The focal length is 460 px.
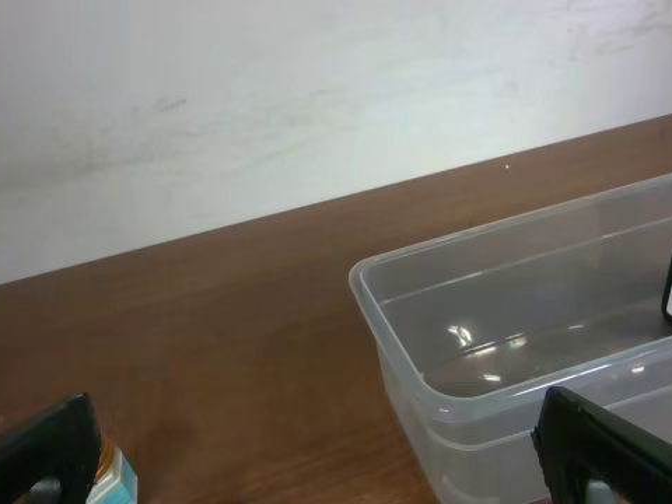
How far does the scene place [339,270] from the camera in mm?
473

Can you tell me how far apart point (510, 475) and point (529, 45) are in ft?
1.85

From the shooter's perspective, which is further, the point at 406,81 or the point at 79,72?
the point at 406,81

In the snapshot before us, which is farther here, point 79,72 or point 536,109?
point 536,109

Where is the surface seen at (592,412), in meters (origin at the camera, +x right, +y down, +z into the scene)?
(0.045, 0.028, 0.080)

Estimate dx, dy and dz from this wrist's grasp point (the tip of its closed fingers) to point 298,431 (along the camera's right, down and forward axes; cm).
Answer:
(-2.1, 8.7, 20.9)

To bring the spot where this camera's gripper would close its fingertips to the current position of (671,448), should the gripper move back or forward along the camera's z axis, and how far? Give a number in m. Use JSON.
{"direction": "back", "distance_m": 0.027}

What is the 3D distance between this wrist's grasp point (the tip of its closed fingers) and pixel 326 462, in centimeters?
20.9

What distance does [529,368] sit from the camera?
31.9 centimetres

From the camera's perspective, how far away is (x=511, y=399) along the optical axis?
0.620 feet

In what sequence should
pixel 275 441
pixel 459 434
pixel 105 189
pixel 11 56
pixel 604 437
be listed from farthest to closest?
pixel 105 189 > pixel 11 56 > pixel 275 441 > pixel 459 434 > pixel 604 437

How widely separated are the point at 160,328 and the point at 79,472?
1.217 feet

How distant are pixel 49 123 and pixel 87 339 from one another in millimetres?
259

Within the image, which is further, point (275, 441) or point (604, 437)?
point (275, 441)

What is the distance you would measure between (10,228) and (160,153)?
0.696ft

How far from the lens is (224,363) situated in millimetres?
377

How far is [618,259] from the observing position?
341mm

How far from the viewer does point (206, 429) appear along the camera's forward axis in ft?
1.05

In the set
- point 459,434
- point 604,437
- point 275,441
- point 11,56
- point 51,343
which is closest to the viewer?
point 604,437

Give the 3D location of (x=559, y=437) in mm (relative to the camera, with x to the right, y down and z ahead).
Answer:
(43, 36, 88)

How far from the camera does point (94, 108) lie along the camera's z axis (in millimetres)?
515

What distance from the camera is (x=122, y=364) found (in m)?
0.40

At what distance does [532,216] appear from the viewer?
1.015ft

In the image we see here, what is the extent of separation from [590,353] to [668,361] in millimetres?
125

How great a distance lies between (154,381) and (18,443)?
0.33 meters

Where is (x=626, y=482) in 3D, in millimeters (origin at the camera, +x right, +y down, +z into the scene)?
(45, 35, 70)

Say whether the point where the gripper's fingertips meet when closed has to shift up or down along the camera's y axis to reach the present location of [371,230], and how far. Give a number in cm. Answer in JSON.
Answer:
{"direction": "up", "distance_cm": 5.9}
